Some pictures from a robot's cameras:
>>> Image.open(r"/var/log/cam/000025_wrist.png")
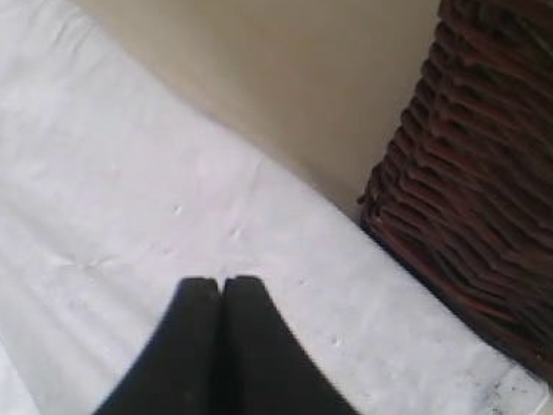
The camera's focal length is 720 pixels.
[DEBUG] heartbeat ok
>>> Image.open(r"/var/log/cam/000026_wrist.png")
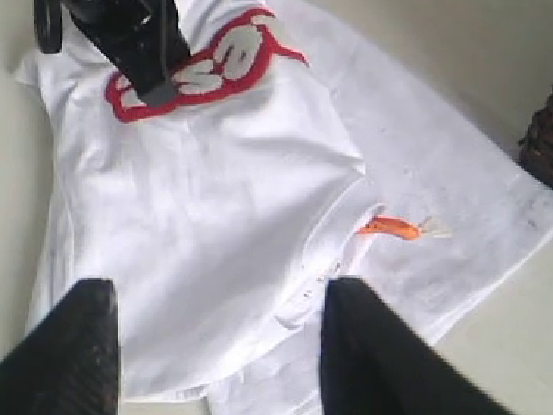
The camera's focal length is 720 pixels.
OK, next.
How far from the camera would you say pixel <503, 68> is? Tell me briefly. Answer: Around 19.8 inches.
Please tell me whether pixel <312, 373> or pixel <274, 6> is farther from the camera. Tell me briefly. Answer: Pixel <274, 6>, by depth.
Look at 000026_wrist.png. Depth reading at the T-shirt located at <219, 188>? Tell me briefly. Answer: Around 18.4 inches.
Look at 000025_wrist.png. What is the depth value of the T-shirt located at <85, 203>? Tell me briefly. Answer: Its depth is about 15.1 inches.
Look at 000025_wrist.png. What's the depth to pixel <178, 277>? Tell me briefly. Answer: I'd estimate 14.8 inches.
